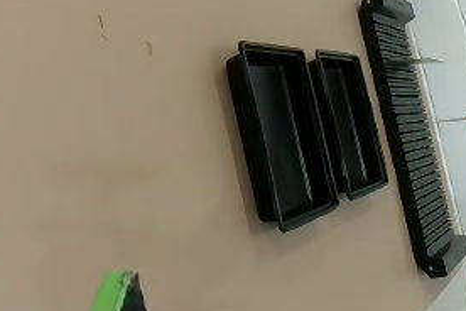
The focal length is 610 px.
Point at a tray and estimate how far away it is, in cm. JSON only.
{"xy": [291, 139], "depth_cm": 67.5}
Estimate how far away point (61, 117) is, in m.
0.396
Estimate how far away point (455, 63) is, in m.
2.118
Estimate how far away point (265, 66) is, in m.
0.669
